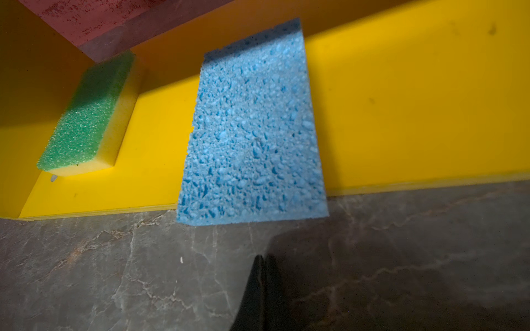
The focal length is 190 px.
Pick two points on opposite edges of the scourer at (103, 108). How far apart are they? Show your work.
Actual size ≈ 12.2 cm
Endpoints: (69, 175), (132, 53)
Size in the image = √((132 - 69)² + (175 - 53)²) = 137 px
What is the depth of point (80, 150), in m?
0.146
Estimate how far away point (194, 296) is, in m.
0.107
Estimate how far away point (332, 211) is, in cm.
9.9
